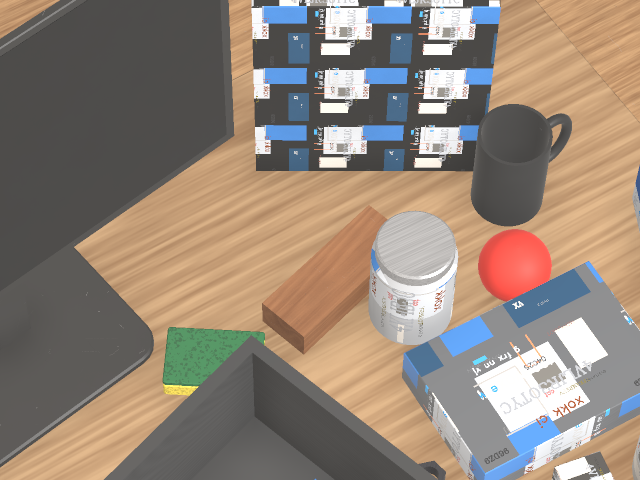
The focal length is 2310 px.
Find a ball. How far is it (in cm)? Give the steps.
Position in the image: (513, 263)
Edge pixels: (480, 278), (545, 246)
Size in the image = sqrt((545 - 480)**2 + (278 - 246)**2) = 72 px
Real size ~ 6.6 cm
Distance = focal length * real size / size in the image = 2310 * 6.6 / 72 = 211.8 cm
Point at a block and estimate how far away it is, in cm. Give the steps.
Position in the image: (325, 284)
Edge pixels: (278, 333), (372, 244)
Size in the image = sqrt((372 - 278)**2 + (333 - 244)**2) = 129 px
Real size ~ 11.9 cm
Distance = focal length * real size / size in the image = 2310 * 11.9 / 129 = 213.1 cm
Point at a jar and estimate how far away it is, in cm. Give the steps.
Position in the image: (412, 277)
Edge pixels: (370, 275), (455, 280)
Size in the image = sqrt((455 - 370)**2 + (280 - 275)**2) = 85 px
Real size ~ 7.4 cm
Distance = focal length * real size / size in the image = 2310 * 7.4 / 85 = 201.1 cm
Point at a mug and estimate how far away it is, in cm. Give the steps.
Position in the image: (516, 143)
Edge pixels: (475, 157), (546, 172)
Size in the image = sqrt((546 - 475)**2 + (172 - 157)**2) = 73 px
Real size ~ 6.6 cm
Distance = focal length * real size / size in the image = 2310 * 6.6 / 73 = 208.8 cm
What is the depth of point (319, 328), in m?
2.07
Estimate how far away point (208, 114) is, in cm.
201.7
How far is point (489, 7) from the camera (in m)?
1.97
